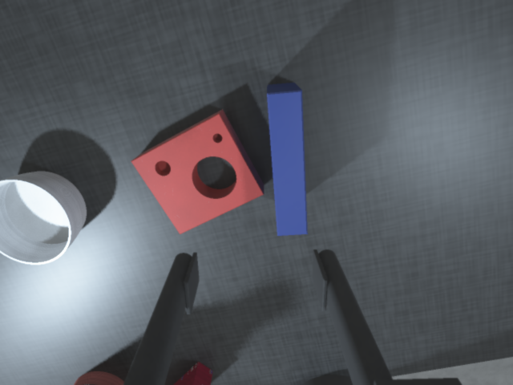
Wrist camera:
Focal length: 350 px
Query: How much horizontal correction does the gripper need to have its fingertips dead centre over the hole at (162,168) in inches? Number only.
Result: 2.8
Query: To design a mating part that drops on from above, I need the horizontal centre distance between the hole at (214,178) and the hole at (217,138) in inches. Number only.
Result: 1.2
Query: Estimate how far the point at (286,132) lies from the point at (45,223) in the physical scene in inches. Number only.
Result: 8.6
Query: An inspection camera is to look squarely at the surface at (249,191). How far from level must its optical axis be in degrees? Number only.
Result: 90
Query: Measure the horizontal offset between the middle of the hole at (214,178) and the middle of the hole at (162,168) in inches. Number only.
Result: 1.5
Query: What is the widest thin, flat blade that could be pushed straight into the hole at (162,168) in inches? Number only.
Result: 0.5
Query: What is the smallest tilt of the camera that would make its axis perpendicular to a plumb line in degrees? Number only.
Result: 69
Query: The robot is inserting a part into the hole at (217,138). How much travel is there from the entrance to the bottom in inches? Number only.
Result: 0.3
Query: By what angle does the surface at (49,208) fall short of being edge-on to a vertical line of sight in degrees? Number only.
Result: 90
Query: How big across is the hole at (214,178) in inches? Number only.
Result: 1.3
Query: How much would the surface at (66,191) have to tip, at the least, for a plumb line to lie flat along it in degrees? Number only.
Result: 8
